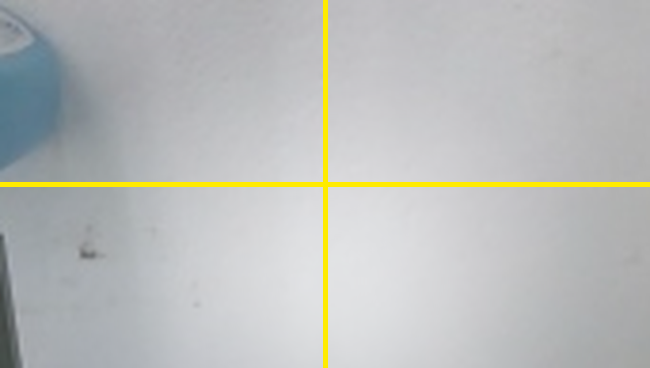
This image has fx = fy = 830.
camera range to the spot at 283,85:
11.3 inches.
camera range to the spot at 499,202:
11.7 inches.
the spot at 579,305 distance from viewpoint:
12.1 inches.
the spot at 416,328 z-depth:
12.1 inches.
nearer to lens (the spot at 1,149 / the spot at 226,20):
The spot at 1,149.
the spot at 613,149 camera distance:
11.6 inches.
